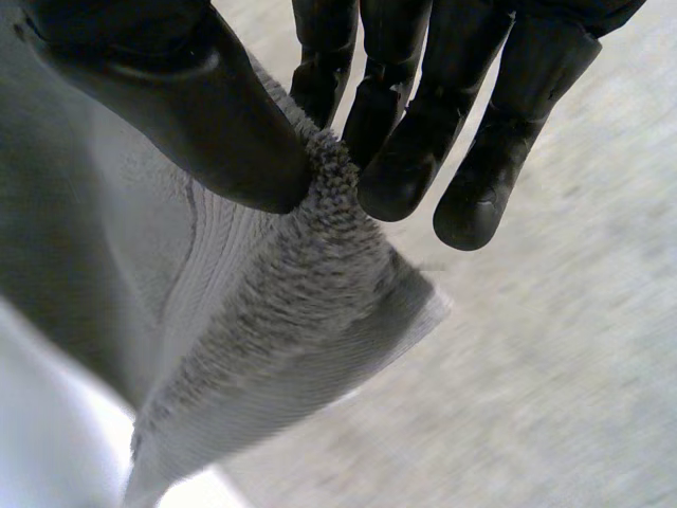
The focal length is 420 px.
What's the camera depth reading for the point at (x=360, y=441)? Give it in metres. Answer: ~0.533 m
What's the camera depth reading for the point at (x=637, y=241)? Give it in metres. Answer: ~0.527 m
What's the camera depth reading for the point at (x=362, y=479)? Give it in metres. Answer: ~0.526 m
What's the camera depth reading for the point at (x=626, y=199)? Give it in metres. Answer: ~0.535 m
